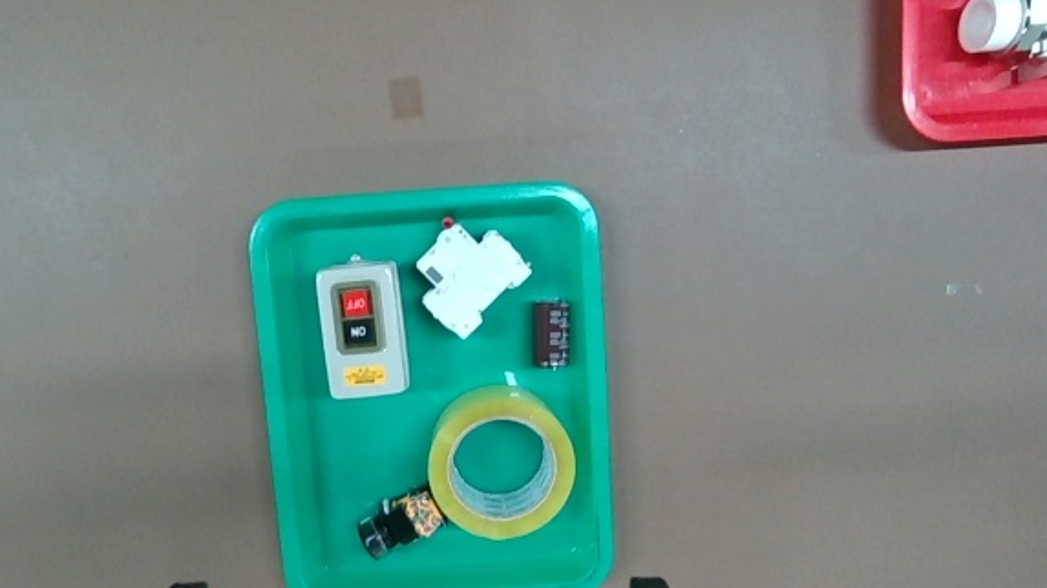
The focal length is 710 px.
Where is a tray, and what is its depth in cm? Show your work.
Pixel: (342, 453)
Opposite edges: (267, 410), (605, 386)
Size in the image = sqrt((605 - 267)**2 + (410 - 386)**2) = 339 px
Physical size ~ 26.3 cm
Distance from the camera = focal length * physical size / size in the image = 710 * 26.3 / 339 = 55.1 cm
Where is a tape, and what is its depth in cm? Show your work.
Pixel: (488, 514)
Opposite edges: (430, 462), (574, 462)
Size in the image = 574 - 430 = 144 px
Physical size ~ 10.9 cm
Distance from the camera = focal length * physical size / size in the image = 710 * 10.9 / 144 = 53.7 cm
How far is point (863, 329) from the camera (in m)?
0.575
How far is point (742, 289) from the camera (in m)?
0.570
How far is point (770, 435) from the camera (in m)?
0.586
